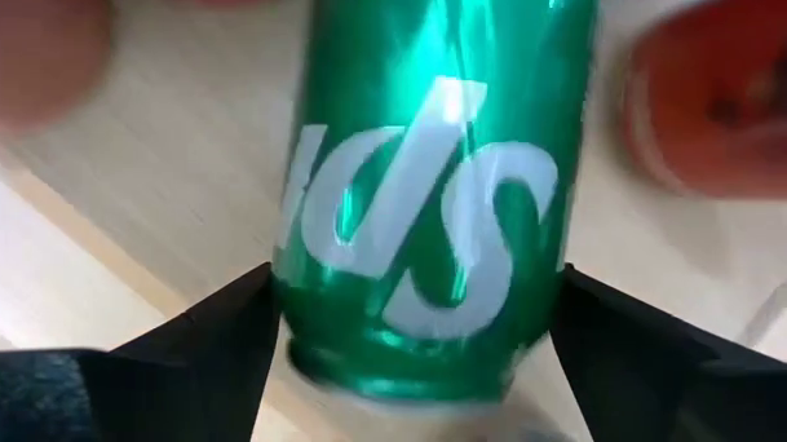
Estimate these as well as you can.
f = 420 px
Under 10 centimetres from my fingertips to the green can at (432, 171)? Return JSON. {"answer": true}
